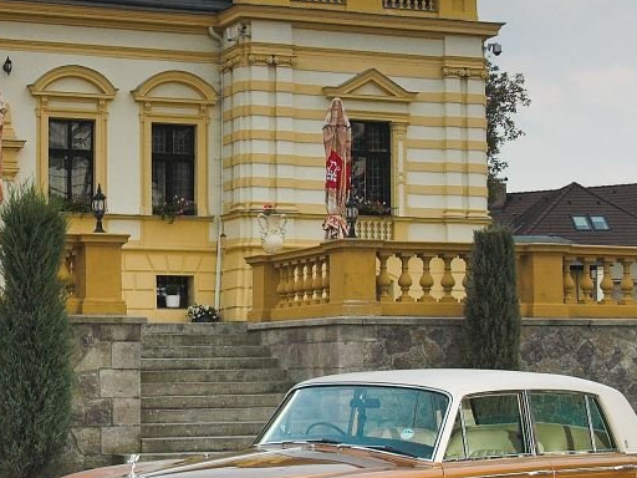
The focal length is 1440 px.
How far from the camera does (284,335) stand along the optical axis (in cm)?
1868

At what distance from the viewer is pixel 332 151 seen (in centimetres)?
2126

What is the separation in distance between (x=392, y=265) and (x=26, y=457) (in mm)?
10538

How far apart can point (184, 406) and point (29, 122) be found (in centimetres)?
992

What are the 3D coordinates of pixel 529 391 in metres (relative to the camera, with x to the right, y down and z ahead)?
(1.35, 0.99, 9.47)

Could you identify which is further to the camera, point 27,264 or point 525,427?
point 27,264

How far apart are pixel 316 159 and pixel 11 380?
41.6 ft

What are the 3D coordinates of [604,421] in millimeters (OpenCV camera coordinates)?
(1922, 1235, 9971)

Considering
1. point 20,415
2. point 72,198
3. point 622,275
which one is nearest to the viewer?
point 20,415

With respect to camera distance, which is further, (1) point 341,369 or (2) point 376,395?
(1) point 341,369

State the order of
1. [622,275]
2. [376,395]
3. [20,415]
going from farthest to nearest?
[622,275]
[20,415]
[376,395]

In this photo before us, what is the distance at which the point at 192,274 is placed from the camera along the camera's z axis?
26.4 m

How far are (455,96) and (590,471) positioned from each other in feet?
62.6

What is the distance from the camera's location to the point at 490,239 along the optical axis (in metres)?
17.4

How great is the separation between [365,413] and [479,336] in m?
8.37

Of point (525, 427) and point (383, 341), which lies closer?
point (525, 427)

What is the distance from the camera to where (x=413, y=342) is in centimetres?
1743

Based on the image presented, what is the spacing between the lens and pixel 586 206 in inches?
2239

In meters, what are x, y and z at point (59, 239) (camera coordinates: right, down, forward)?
(-2.81, 0.01, 15.45)

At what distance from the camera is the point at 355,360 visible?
17089 millimetres

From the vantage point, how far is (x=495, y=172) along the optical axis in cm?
4243

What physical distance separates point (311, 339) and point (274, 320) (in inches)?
58.1

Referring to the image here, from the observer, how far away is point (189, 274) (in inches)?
1040
